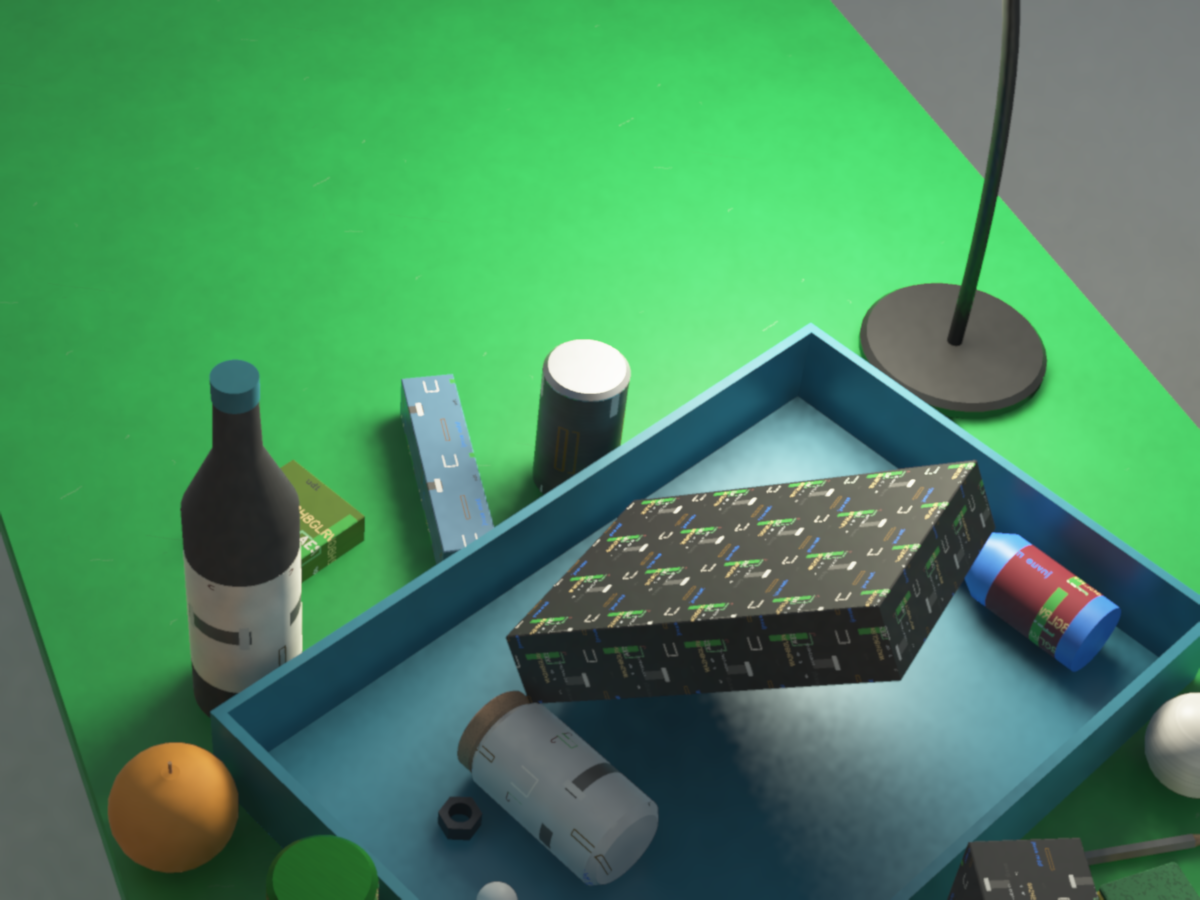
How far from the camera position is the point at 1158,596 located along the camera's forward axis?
1.57m

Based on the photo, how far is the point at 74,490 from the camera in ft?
5.33

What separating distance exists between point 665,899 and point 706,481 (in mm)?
388

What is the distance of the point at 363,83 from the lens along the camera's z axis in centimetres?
201.9

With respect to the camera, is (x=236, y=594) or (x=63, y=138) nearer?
(x=236, y=594)

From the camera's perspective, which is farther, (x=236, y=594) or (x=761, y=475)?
(x=761, y=475)

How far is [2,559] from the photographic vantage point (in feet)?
9.09

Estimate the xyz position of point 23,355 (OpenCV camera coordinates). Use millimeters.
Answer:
(-464, -76, 1721)

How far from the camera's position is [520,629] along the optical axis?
143.0 cm

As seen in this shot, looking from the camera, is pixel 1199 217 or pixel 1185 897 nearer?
pixel 1185 897

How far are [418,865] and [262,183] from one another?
73.0 cm

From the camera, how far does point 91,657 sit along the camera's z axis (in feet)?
4.97

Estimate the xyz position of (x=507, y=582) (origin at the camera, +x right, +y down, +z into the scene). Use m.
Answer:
(-0.068, 0.098, 1.579)

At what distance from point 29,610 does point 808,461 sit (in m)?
0.61

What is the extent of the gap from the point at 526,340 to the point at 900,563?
541mm

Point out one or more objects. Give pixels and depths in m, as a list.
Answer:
- nut (459, 808): 1.440 m

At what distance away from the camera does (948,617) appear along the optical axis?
1608 mm

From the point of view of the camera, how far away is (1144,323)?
10.856ft
